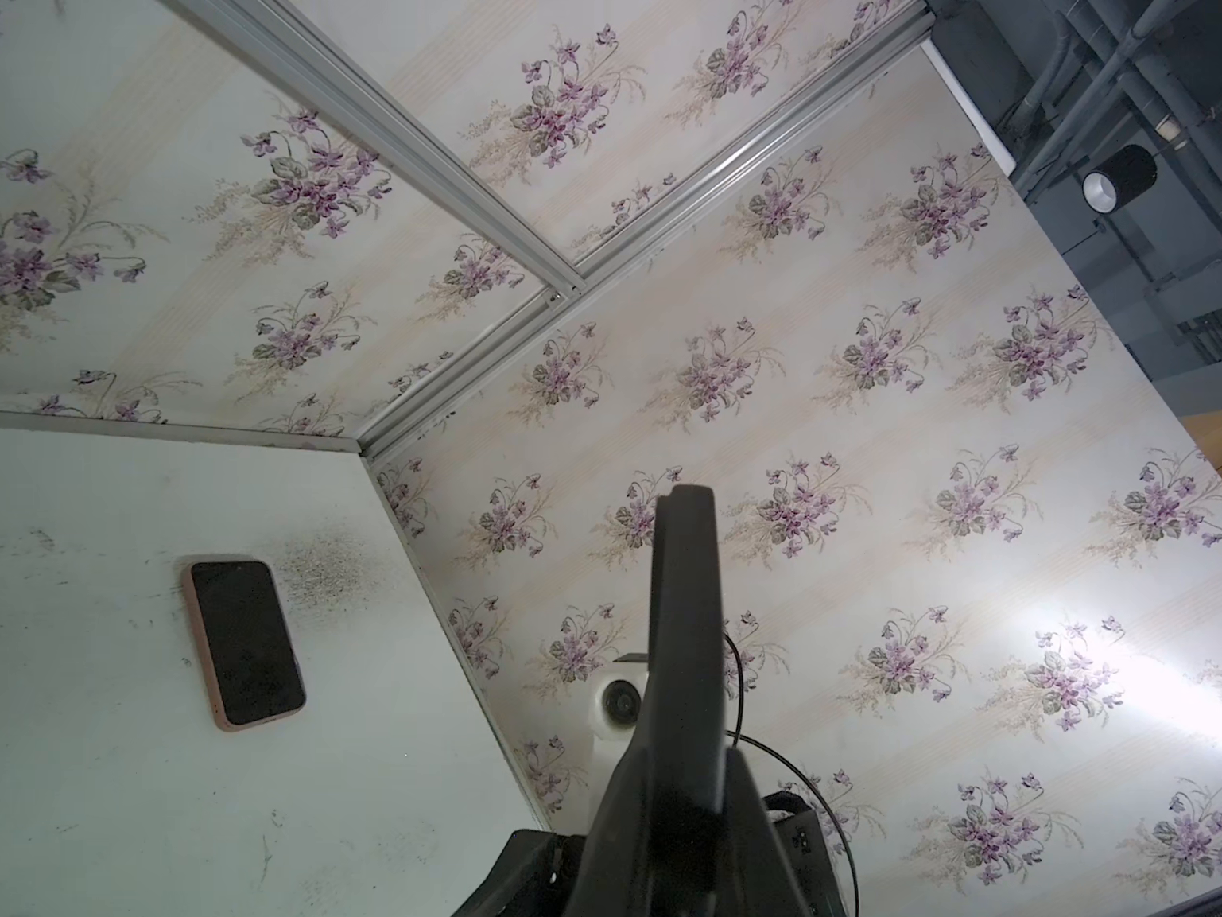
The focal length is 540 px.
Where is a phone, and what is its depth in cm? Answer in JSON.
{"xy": [254, 681], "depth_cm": 48.0}
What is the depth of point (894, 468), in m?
0.722
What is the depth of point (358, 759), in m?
0.536
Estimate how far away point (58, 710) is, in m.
0.370
